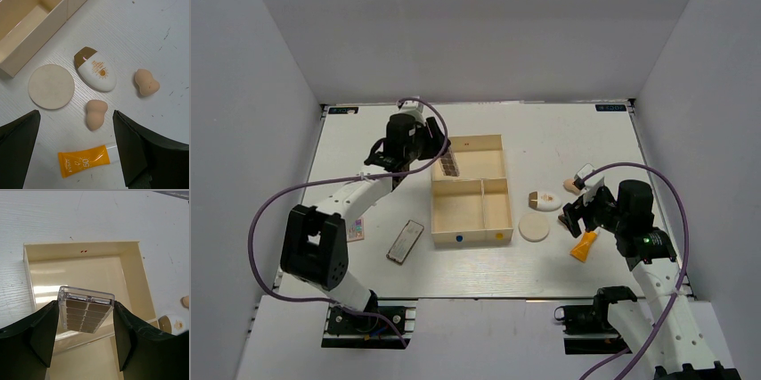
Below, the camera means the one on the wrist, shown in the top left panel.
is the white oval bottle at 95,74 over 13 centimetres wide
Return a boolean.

false

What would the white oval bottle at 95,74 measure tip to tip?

9.9 centimetres

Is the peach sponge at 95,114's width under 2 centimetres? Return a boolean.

false

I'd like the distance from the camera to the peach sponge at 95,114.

27.6 centimetres

